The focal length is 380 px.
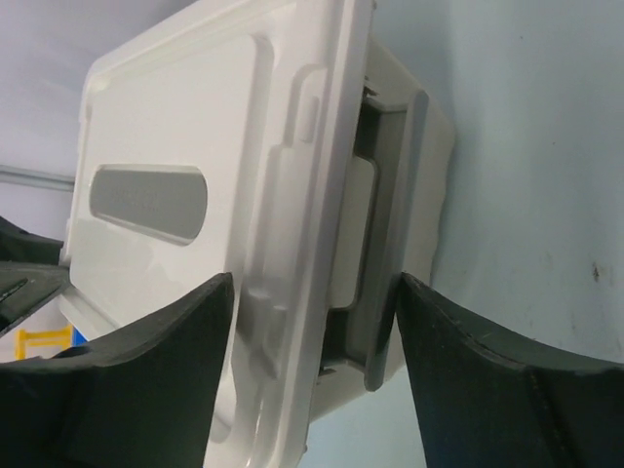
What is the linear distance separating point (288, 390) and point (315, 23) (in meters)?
0.121

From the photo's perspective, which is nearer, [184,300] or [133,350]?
[133,350]

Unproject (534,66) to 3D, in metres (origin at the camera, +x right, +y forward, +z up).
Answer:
(0.126, 0.218, 0.098)

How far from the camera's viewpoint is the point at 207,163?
16.5cm

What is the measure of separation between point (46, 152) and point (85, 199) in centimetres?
53.4

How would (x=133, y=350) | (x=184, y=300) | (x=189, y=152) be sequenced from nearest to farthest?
(x=133, y=350), (x=184, y=300), (x=189, y=152)

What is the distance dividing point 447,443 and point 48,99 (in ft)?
1.987

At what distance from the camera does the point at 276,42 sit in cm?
13.9

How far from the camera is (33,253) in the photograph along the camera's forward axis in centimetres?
34.5

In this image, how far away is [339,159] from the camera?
0.391 ft

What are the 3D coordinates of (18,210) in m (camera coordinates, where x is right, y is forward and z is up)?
(-0.640, 0.808, 0.058)

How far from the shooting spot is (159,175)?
0.200 metres

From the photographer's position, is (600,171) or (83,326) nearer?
(600,171)

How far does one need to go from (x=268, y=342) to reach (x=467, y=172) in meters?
0.175

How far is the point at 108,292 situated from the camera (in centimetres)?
24.1

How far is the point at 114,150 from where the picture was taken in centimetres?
25.3

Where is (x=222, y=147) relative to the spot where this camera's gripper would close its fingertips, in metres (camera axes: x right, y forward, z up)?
(-0.037, 0.008, 0.054)

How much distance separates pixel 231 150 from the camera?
152 millimetres

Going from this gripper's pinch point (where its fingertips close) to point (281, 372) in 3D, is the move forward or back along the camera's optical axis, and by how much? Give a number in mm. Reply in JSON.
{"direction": "back", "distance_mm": 22}

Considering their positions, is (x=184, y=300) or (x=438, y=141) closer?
(x=184, y=300)

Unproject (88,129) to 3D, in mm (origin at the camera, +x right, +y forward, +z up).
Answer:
(-183, 302, 86)

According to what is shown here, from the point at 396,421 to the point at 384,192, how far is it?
0.188 meters

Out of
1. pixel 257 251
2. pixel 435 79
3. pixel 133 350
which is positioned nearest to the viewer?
pixel 133 350

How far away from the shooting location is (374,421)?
0.270 meters

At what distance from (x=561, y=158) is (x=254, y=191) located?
171mm

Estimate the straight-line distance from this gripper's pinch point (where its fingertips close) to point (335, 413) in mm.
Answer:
190

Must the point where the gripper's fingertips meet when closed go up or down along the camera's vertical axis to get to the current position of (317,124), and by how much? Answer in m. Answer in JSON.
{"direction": "up", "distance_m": 0.052}
